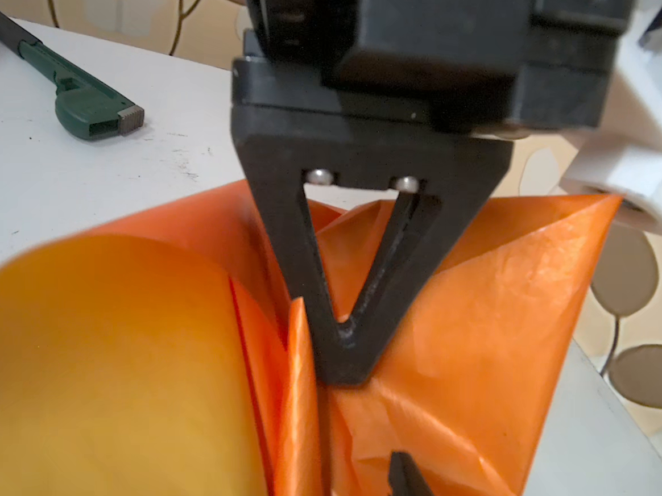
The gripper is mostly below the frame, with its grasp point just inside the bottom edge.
Left or right of the claw is the pipe wrench at 44,65?
Answer:
From what I can see, left.
What is the remaining forward travel for the fingers to reach the pipe wrench at 44,65 (inches)?
Answer:
That'd be 12.6in.
